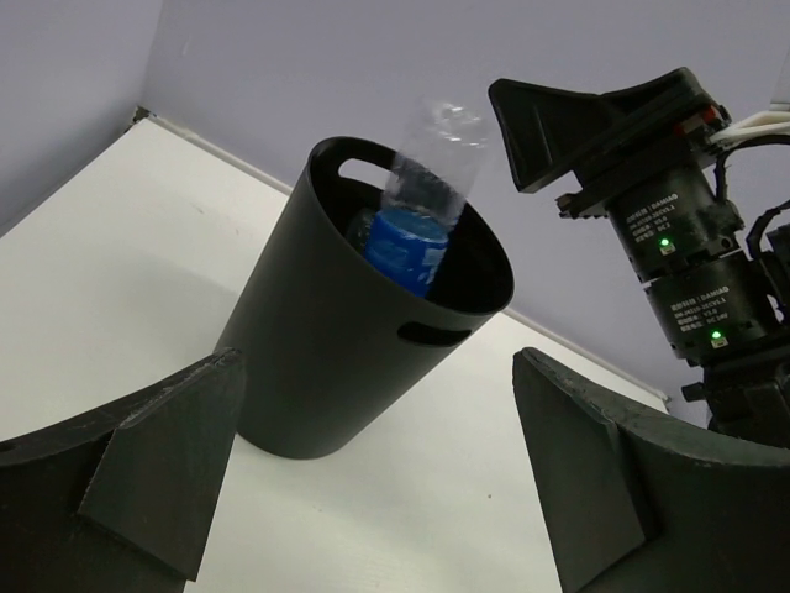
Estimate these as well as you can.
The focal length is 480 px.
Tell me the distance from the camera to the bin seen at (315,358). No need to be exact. 0.37 m
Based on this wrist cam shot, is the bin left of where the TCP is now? Yes
